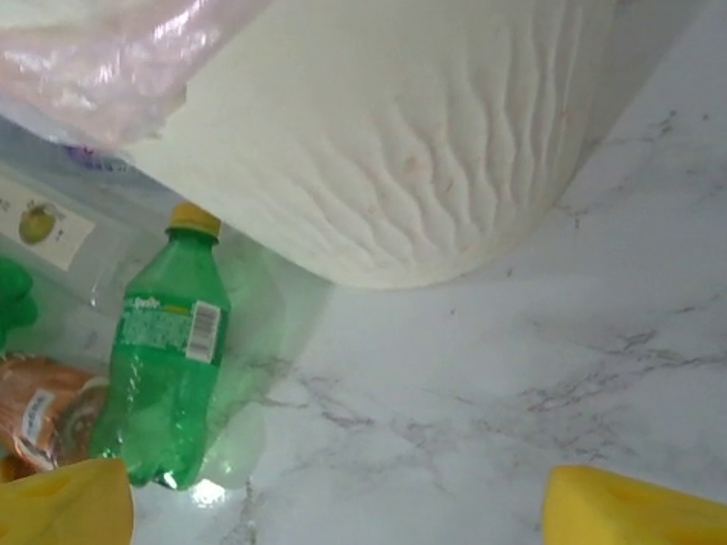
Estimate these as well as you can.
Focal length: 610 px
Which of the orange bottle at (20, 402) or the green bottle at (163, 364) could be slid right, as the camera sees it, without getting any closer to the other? the green bottle
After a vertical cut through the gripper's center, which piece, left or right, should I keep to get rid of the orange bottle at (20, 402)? right
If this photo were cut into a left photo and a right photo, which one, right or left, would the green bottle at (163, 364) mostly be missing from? right
